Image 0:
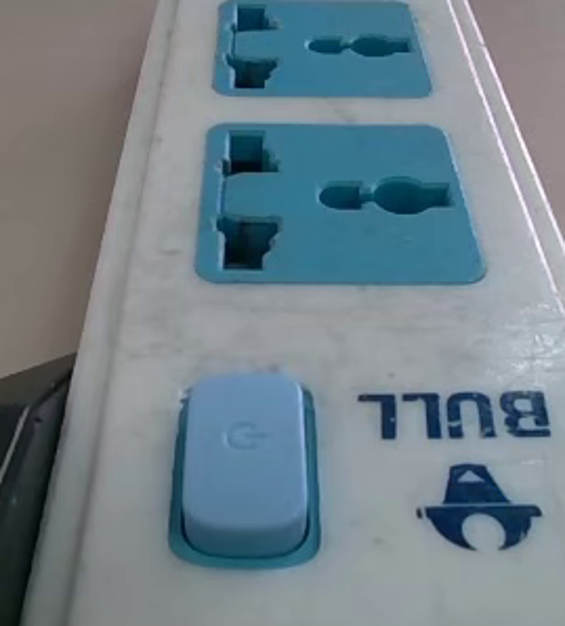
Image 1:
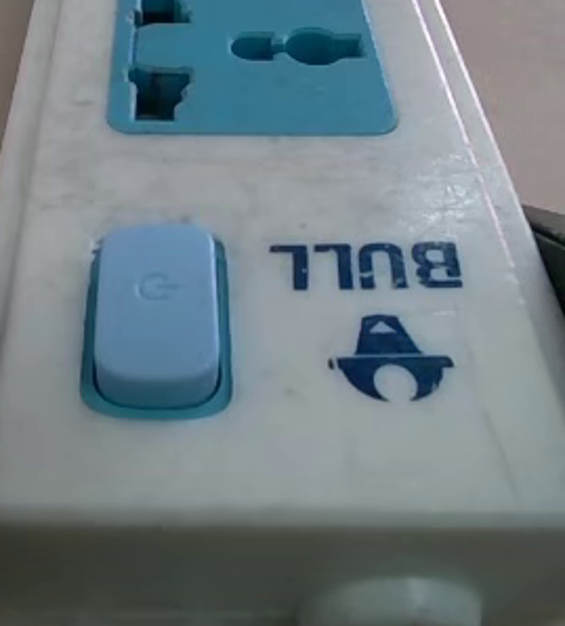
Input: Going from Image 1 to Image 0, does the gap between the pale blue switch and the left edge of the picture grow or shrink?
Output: grow
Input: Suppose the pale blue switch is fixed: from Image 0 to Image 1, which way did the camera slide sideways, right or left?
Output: right
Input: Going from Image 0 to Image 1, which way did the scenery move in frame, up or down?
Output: up
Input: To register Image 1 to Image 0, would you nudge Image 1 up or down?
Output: down
